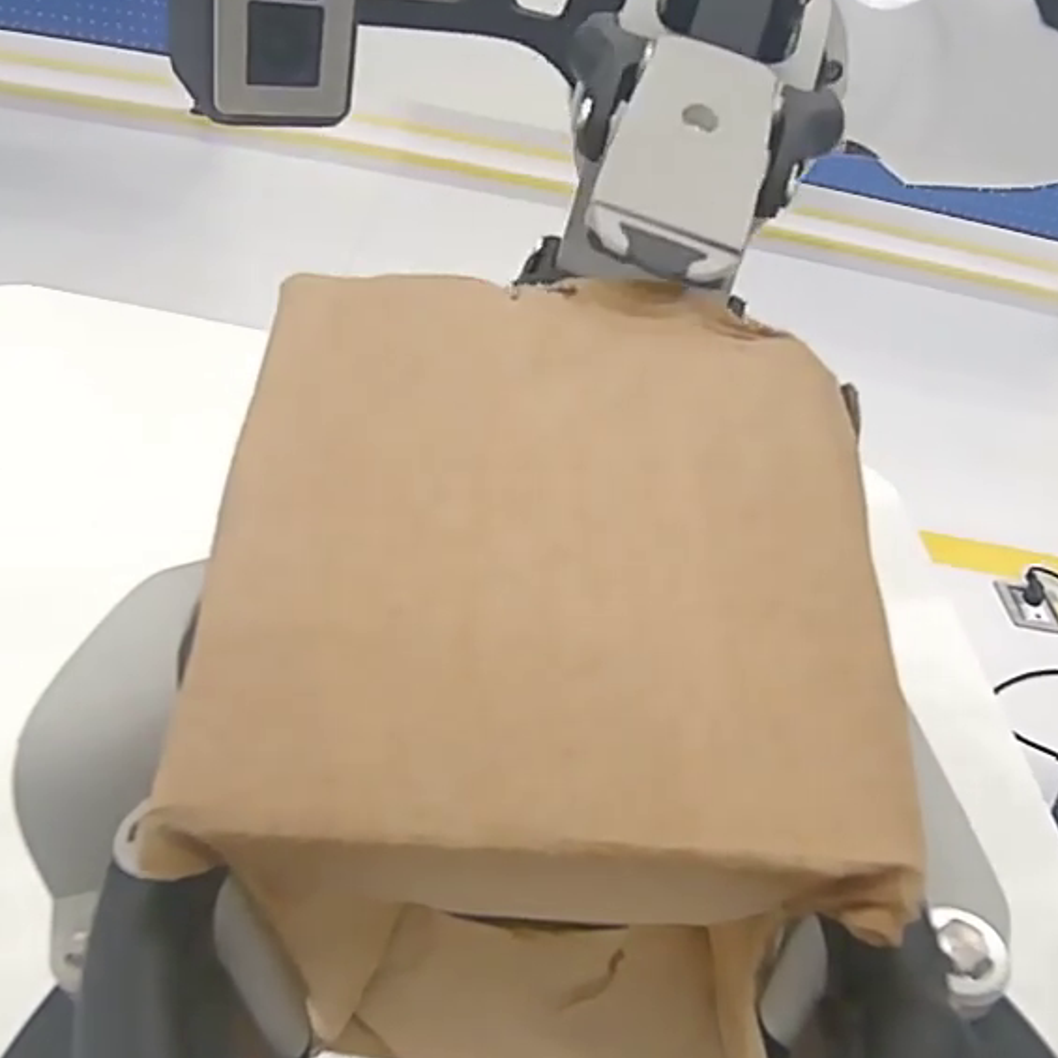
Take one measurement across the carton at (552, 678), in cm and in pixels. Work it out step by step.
Actual size: about 7.1 cm
Edge pixels: (190, 643), (907, 714)
Apparent size = sqrt((907 - 190)^2 + (714 - 643)^2) = 721 px
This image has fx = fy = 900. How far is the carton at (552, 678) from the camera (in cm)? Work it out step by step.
Distance = focal length * actual size / apparent size = 900 * 7.1 / 721 = 8.9 cm
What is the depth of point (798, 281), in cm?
263.5
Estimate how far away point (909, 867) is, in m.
0.080
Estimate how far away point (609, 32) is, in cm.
15.8
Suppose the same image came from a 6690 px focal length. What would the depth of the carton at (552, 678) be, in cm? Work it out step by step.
Distance = focal length * actual size / apparent size = 6690 * 7.1 / 721 = 65.9 cm
